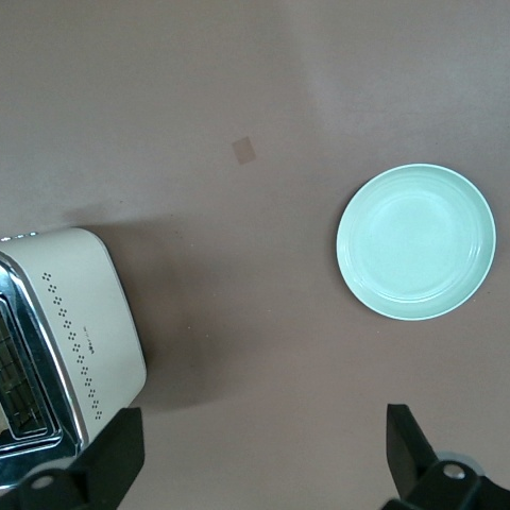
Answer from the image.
1. A gripper heading camera-right to come level with the toaster halts here. Which error is this, stopped short or overshot?
overshot
2. I want to add a text label beside the toaster on its side away from the gripper. Should it go to the right or left of the toaster?
left
